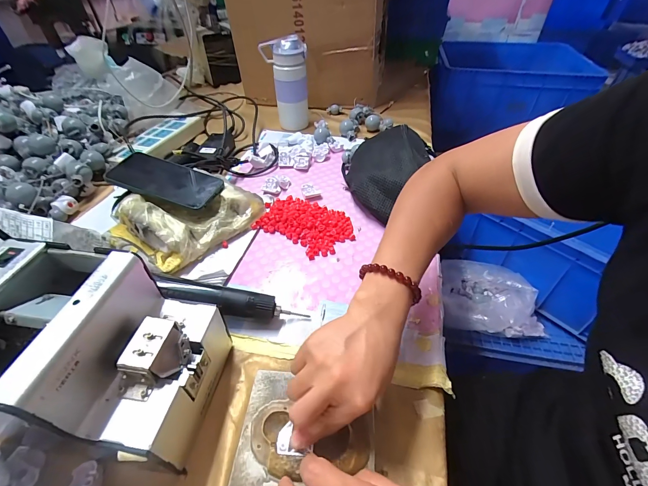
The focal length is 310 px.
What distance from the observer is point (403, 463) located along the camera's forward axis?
276 millimetres

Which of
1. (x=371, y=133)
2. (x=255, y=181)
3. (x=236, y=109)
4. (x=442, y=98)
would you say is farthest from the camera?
(x=442, y=98)

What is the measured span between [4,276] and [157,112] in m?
0.748

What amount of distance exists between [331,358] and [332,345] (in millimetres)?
11

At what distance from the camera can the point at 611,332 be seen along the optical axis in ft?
0.609

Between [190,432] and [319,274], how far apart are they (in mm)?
228

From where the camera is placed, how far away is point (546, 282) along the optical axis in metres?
0.809

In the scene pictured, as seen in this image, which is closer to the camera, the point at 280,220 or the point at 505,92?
the point at 280,220

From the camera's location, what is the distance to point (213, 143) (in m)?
0.700

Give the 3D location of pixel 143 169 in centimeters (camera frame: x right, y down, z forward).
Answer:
(-30.0, -12.2, 51.6)

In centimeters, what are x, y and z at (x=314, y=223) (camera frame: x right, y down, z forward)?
(-1.5, -3.1, 49.7)

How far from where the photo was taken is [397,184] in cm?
49.0

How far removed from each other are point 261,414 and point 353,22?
2.954 ft

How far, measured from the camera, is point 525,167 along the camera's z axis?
264 millimetres

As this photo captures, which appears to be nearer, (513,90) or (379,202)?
(379,202)

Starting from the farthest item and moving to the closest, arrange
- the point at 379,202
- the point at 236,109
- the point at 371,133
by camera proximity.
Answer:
the point at 236,109 > the point at 371,133 > the point at 379,202

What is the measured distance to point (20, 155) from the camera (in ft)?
1.979

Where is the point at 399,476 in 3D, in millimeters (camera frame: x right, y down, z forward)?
(66, 203, 270)

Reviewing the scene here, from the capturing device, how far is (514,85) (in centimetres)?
144.0

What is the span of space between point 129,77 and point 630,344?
1.047m

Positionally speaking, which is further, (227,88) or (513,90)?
(513,90)

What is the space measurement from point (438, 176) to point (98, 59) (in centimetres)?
127.9

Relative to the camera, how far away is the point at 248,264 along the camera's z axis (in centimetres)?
44.9
